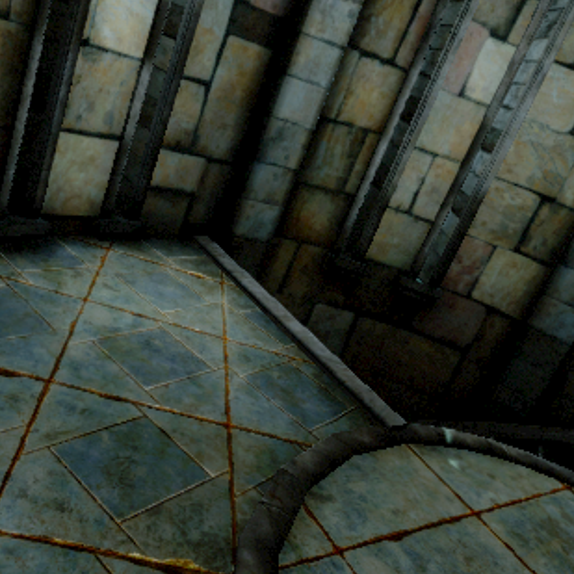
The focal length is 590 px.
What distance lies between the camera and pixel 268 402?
3.51 m

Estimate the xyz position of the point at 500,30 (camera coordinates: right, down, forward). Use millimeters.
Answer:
(1965, -2386, 5541)

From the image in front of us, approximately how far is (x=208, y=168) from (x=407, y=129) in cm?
202

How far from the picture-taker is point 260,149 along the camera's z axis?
5209mm

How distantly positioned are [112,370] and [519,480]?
8.40 ft

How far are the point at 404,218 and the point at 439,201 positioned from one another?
39 cm

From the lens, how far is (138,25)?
4.09m

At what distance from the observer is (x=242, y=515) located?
2.62 meters

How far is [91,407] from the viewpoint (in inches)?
113

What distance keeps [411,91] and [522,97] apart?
3.44 ft

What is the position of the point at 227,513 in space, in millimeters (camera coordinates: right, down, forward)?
(-264, 976, 2592)

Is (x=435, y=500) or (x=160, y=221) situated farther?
(x=160, y=221)

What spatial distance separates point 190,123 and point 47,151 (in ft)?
4.13

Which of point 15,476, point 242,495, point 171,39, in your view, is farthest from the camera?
point 171,39

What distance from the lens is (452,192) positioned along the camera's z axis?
608cm

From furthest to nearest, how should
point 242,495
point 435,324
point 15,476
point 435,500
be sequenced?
point 435,324 > point 435,500 > point 242,495 > point 15,476

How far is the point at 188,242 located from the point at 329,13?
2.30 m

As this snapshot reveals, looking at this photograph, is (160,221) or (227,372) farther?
(160,221)

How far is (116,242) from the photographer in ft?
15.7

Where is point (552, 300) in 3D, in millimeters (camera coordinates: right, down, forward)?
(2719, 123, 6273)

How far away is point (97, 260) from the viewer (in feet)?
14.3

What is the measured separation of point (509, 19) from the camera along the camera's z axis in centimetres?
551

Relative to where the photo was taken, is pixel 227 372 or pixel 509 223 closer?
pixel 227 372
